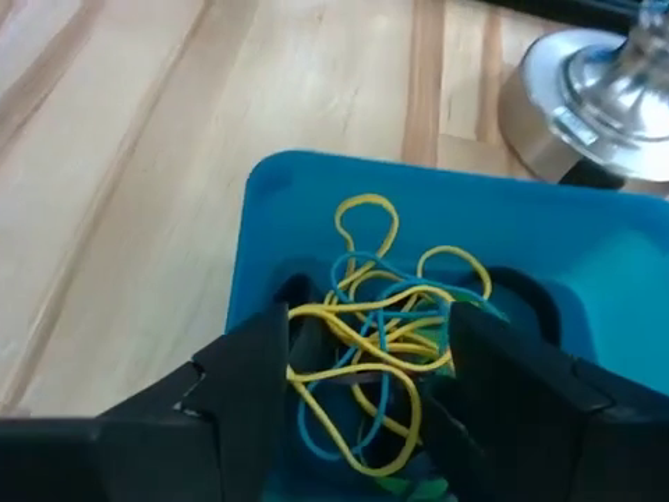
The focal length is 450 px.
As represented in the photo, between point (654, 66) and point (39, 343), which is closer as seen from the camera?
point (39, 343)

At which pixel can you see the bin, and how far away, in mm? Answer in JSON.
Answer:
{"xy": [618, 321], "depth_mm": 214}

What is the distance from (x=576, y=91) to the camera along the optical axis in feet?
0.849

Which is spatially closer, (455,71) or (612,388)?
(612,388)

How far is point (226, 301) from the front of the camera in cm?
20.7

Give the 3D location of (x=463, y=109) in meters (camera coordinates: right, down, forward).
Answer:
(0.083, -0.091, 0.293)

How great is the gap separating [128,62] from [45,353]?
0.174 metres

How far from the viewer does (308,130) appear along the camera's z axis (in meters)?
0.263

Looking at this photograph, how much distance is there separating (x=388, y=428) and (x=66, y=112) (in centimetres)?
22.8

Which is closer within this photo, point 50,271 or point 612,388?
point 612,388

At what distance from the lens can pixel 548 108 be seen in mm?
258

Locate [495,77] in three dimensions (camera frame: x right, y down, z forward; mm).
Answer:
(112, -120, 313)

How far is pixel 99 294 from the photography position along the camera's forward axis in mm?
199

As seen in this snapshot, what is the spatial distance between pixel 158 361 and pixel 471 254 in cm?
14.9

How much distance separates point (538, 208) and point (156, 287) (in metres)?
0.171

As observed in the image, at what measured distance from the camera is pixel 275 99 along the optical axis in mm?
271

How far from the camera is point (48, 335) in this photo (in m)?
0.188

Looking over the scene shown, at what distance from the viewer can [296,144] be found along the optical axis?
25.7cm
